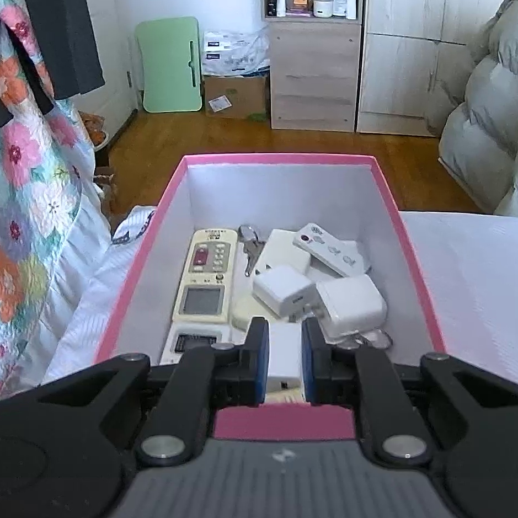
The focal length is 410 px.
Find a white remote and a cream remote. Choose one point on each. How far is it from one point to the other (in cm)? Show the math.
White remote: at (338, 255), depth: about 43.2 cm
Cream remote: at (207, 280), depth: about 39.9 cm
Difference across the image: about 13.5 cm
Depth difference = 43.2 - 39.9 = 3.3 cm
Straight-line distance = sqrt(difference across the image^2 + depth difference^2) = sqrt(13.5^2 + 3.3^2) = 13.9 cm
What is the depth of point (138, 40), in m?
2.216
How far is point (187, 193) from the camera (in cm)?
43.6
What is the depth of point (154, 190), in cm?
177.1
